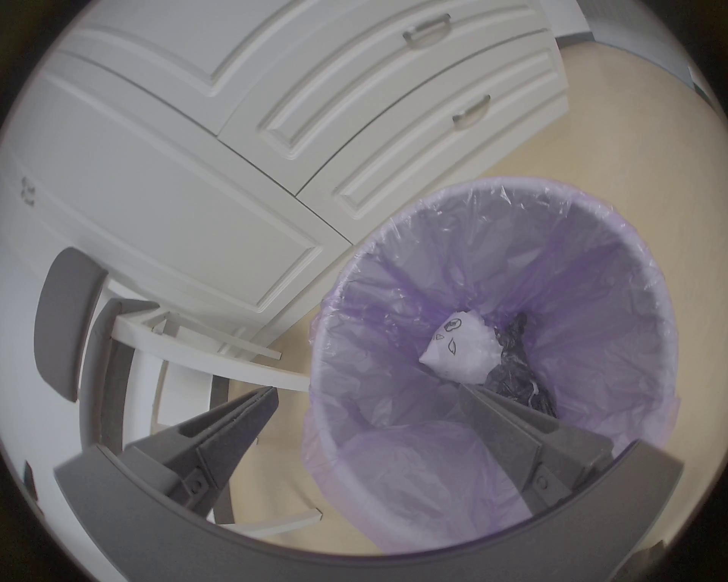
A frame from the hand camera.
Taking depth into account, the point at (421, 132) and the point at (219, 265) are 53 cm apart.
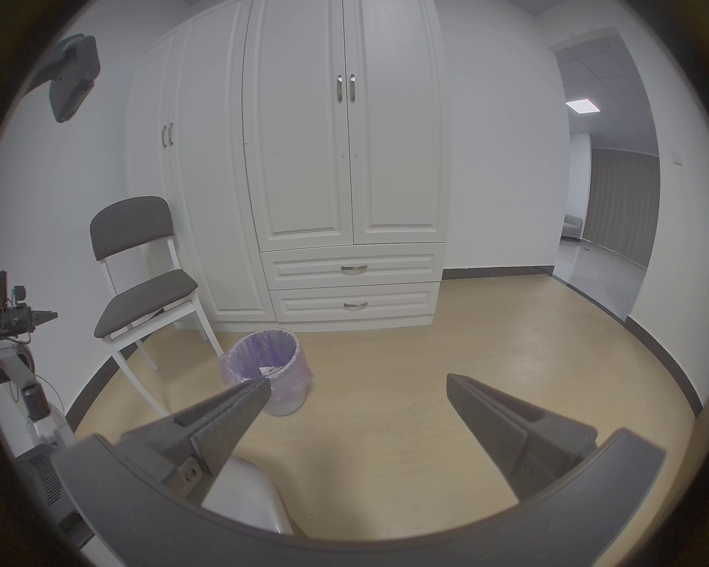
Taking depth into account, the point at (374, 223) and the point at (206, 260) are 79 cm apart.
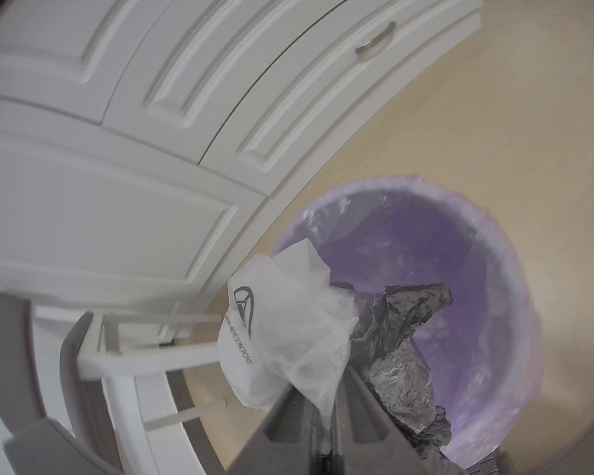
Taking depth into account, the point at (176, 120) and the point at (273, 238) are 38 cm apart.
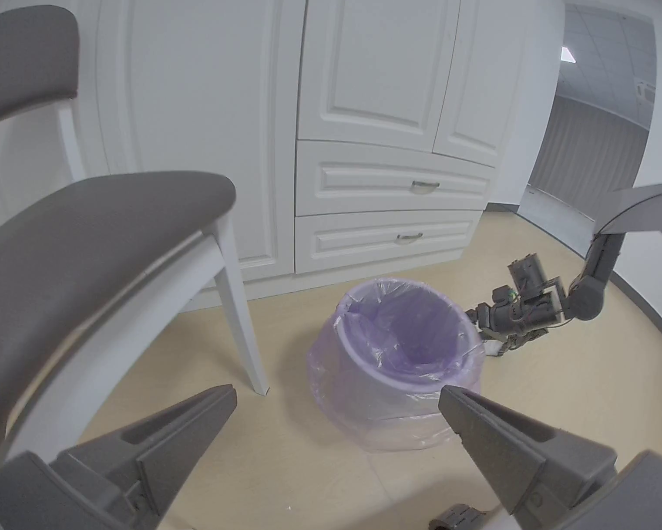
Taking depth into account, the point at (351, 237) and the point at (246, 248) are 30 cm apart.
